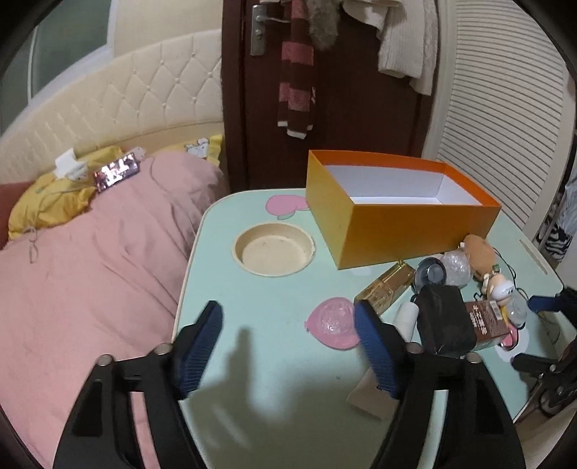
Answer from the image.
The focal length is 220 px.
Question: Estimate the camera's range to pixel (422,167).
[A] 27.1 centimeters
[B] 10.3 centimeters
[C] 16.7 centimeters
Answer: A

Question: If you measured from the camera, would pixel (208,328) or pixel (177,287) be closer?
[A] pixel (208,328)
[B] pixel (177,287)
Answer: A

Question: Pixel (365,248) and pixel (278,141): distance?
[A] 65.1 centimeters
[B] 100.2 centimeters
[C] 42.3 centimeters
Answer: A

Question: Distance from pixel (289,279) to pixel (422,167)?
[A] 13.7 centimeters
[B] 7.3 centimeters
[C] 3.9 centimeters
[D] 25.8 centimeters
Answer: D

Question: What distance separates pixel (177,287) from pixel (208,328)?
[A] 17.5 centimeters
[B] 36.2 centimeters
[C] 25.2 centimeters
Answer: C

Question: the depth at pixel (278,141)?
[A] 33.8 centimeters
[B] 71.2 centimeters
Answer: B

